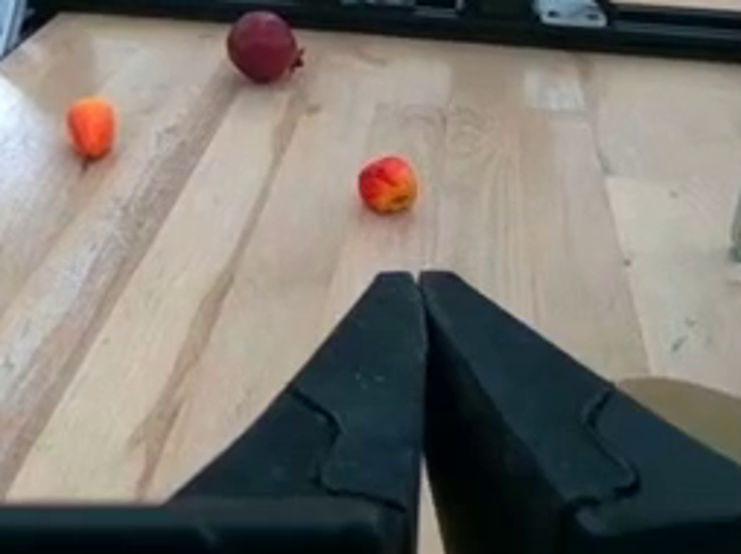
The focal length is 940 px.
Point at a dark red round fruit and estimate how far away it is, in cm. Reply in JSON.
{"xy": [261, 45], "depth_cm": 64.6}
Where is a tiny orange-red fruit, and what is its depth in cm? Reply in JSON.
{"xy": [389, 182], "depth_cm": 49.7}
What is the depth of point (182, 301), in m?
0.430
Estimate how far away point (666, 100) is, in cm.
65.5
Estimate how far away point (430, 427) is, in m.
0.087
